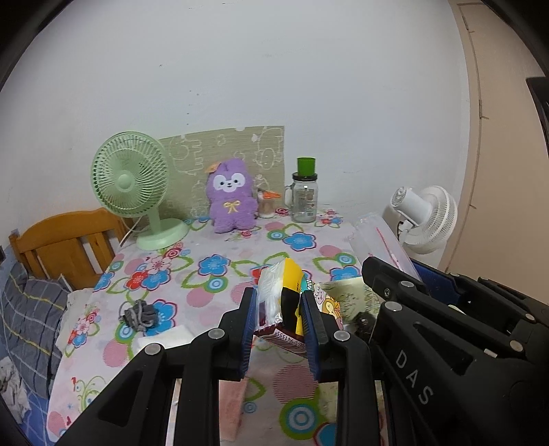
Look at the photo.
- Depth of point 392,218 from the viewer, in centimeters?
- 87.0 cm
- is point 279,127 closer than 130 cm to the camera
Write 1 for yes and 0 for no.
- 1
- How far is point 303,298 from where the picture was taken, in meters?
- 0.105 m
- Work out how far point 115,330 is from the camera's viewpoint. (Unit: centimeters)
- 27.4 cm
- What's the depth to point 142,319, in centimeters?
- 27.9 cm
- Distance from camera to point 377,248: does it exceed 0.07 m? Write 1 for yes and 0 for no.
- 1
